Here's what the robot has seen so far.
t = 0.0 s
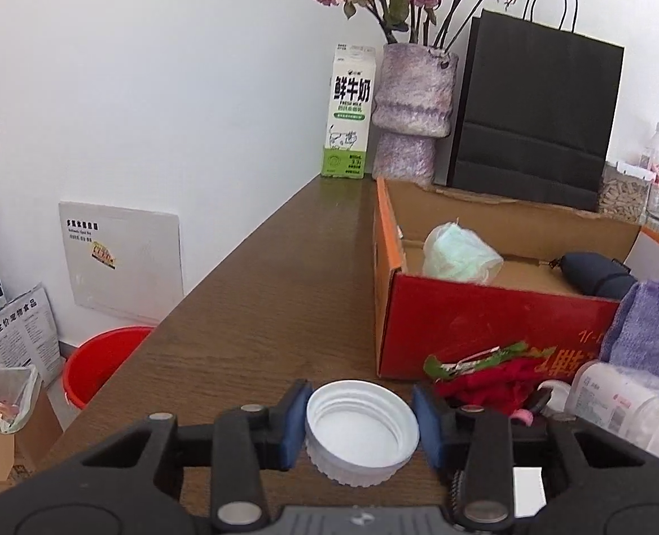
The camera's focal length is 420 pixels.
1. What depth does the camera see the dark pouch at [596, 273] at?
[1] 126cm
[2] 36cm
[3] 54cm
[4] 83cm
2
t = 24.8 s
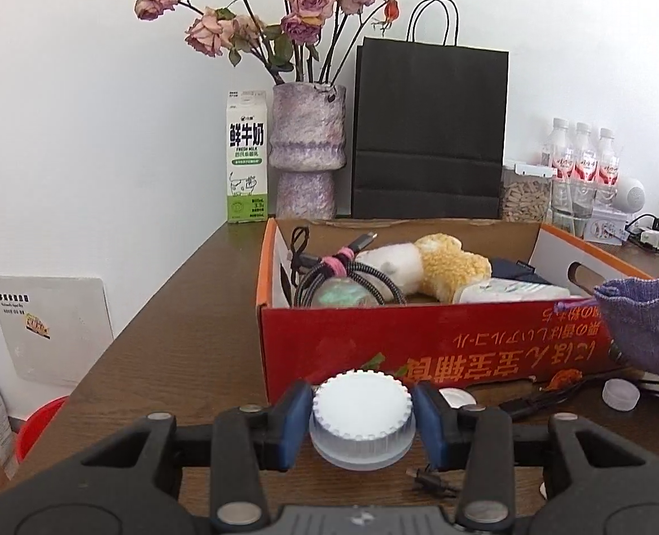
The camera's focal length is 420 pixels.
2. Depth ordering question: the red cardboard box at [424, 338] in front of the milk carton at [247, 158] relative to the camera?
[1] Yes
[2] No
1
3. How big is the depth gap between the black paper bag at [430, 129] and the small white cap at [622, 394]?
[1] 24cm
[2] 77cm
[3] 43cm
3
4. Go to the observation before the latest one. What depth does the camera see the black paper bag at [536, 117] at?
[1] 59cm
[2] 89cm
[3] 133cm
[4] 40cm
1
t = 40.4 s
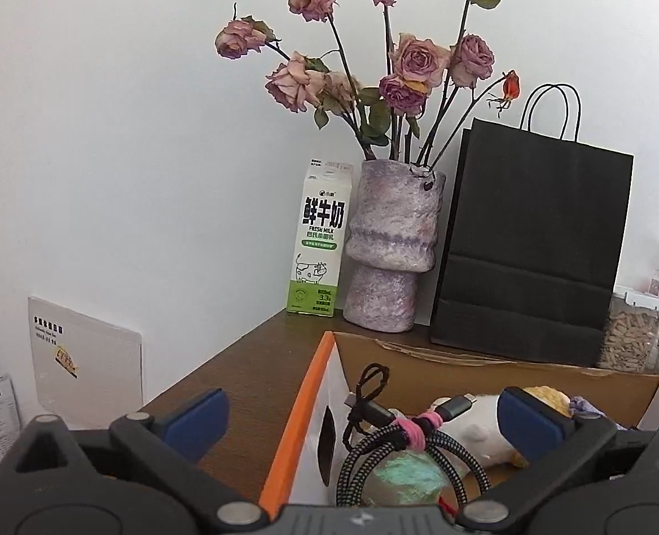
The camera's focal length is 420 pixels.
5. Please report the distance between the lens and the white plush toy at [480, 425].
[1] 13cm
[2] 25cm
2
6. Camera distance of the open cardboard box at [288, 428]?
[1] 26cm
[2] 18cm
2
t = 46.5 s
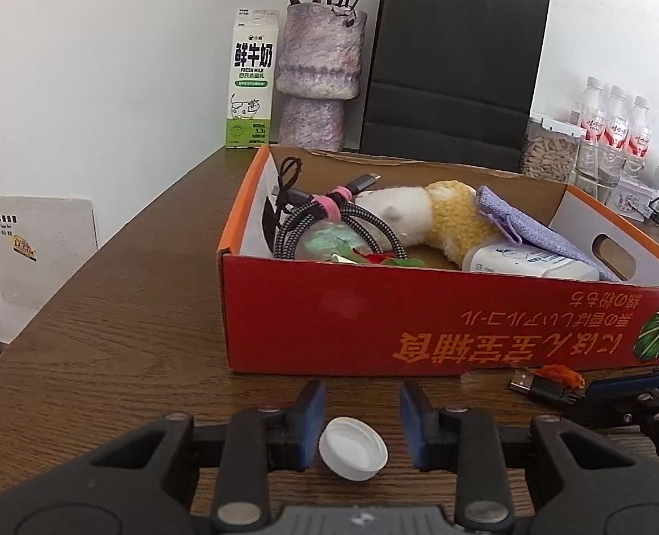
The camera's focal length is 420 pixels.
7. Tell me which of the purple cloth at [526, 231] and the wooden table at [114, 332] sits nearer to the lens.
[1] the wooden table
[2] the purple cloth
1
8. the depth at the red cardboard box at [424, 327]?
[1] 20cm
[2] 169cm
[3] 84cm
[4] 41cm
1
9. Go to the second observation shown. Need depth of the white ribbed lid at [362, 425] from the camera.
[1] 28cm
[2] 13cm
2
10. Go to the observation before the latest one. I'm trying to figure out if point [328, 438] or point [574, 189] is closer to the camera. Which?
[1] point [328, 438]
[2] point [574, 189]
1
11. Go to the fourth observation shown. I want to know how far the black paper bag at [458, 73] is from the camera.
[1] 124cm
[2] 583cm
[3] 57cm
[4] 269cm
3
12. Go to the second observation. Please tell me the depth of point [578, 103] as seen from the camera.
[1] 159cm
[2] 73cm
2
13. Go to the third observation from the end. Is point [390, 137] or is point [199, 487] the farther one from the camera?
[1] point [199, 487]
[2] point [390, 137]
2
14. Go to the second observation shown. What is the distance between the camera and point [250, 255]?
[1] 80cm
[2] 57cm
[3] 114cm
2
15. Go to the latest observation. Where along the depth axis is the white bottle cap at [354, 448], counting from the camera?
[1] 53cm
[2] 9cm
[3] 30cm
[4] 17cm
4
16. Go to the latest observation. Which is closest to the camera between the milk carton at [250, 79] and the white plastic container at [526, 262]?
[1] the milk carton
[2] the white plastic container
2
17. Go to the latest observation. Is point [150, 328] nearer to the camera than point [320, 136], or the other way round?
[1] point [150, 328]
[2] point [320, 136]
1
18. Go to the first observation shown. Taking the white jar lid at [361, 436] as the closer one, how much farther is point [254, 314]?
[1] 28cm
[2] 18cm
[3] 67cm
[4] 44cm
2
